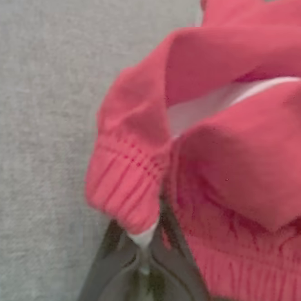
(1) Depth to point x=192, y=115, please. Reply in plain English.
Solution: It's roughly 10.6 cm from the lens.
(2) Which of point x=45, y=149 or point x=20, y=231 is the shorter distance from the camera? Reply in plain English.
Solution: Point x=20, y=231 is nearer the lens.
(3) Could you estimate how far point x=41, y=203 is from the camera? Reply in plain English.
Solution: Roughly 10.1 cm from the viewpoint.
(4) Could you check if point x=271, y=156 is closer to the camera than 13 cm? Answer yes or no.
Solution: Yes
